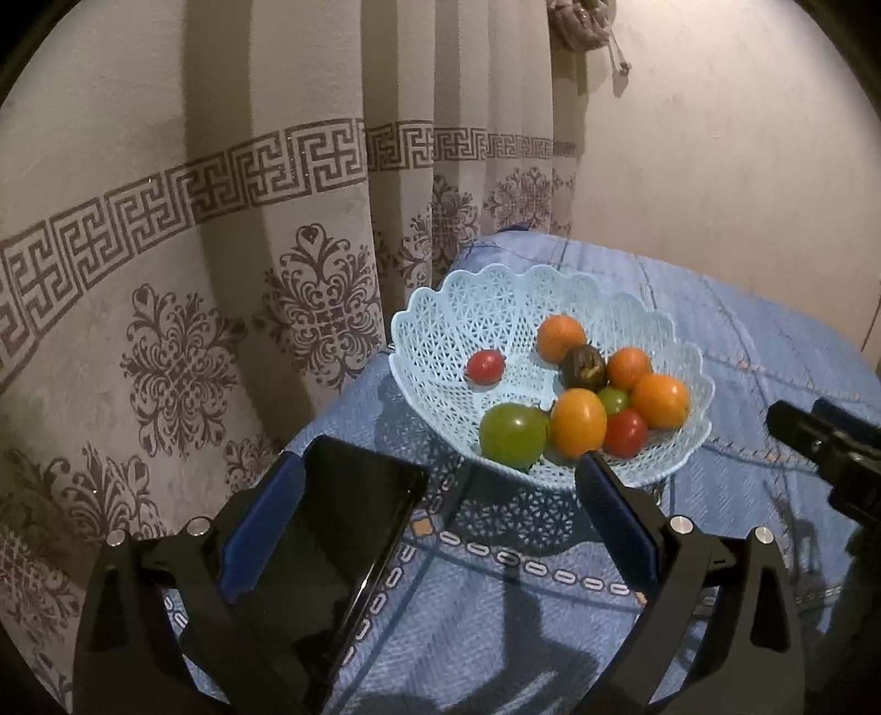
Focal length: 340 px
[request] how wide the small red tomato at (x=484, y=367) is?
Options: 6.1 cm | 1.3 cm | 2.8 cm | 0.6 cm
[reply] 2.8 cm
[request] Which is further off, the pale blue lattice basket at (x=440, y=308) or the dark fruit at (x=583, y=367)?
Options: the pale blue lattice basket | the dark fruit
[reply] the pale blue lattice basket
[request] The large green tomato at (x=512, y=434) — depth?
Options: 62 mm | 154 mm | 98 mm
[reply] 154 mm
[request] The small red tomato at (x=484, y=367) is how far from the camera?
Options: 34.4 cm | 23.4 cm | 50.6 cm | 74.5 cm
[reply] 23.4 cm
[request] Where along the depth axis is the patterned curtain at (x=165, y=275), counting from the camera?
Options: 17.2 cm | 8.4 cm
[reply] 17.2 cm
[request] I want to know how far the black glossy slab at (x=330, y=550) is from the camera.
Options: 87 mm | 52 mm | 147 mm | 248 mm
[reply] 147 mm
